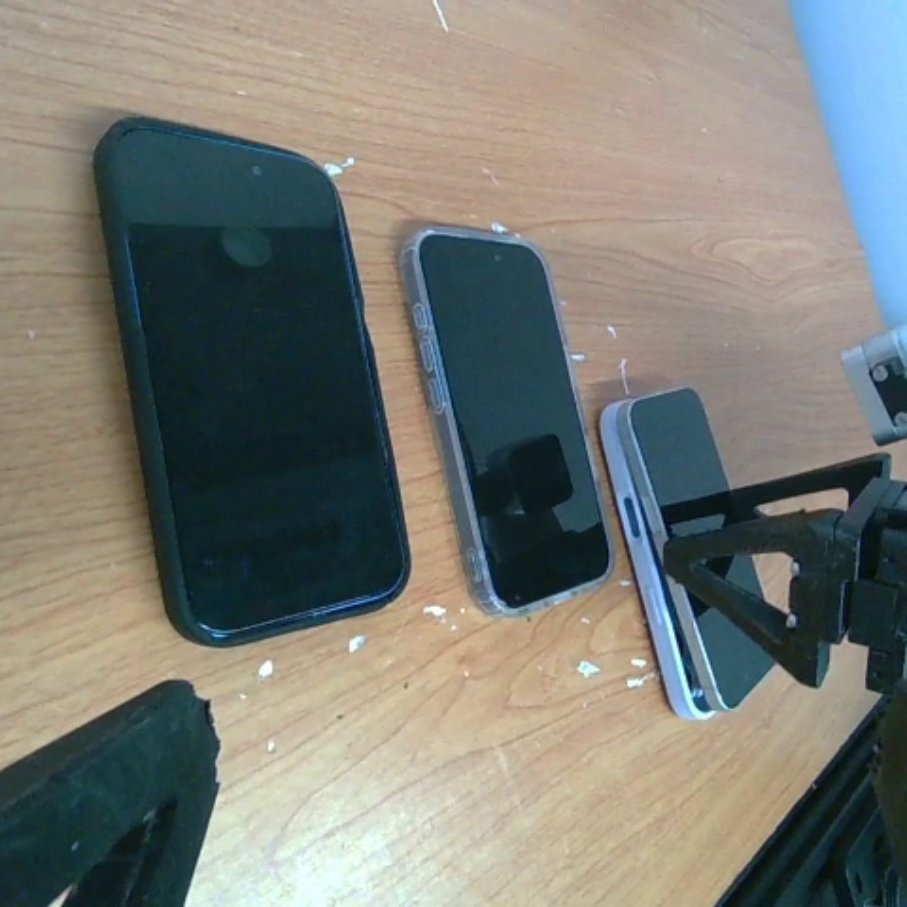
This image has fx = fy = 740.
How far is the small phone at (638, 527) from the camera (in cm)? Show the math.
Physical span ≈ 14.6 cm
Edges: (604, 410), (695, 718)
Span in the image = √((695 - 604)² + (718 - 410)²) = 321 px
Depth = focal length × physical span / span in the image = 740 × 14.6 / 321 = 33.7 cm
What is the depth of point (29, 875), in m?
0.063
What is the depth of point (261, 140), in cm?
25.0
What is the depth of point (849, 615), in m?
0.268
